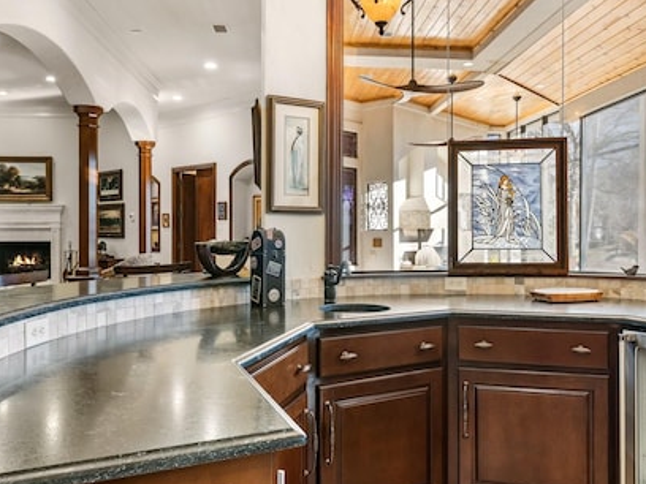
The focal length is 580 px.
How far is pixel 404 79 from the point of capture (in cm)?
369

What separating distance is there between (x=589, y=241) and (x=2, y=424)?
2968 millimetres

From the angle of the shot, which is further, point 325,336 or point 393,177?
point 393,177

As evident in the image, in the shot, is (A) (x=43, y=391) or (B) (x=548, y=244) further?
(B) (x=548, y=244)

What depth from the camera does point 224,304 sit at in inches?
105

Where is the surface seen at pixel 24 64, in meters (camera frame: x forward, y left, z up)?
(6.92, 3.50, 2.09)

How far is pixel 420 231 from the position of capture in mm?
3282

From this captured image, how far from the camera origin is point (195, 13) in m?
5.45

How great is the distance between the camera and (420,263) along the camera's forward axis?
10.7ft

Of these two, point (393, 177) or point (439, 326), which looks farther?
point (393, 177)

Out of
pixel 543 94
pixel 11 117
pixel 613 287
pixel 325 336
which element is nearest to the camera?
pixel 325 336

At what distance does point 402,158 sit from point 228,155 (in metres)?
5.88

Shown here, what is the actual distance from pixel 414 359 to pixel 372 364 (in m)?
0.22

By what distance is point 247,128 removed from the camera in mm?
8627

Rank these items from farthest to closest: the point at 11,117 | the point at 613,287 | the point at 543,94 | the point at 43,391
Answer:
the point at 11,117, the point at 543,94, the point at 613,287, the point at 43,391

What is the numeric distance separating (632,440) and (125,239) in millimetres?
8643

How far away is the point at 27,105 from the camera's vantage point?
9122mm

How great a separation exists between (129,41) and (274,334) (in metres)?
5.31

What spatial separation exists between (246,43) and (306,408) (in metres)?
5.01

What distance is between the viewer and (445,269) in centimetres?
320

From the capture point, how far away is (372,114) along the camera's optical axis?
338 centimetres

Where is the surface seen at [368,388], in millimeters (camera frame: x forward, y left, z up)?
(2355, -183, -589)

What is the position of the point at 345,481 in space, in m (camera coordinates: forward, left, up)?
(2.32, -0.09, -0.95)
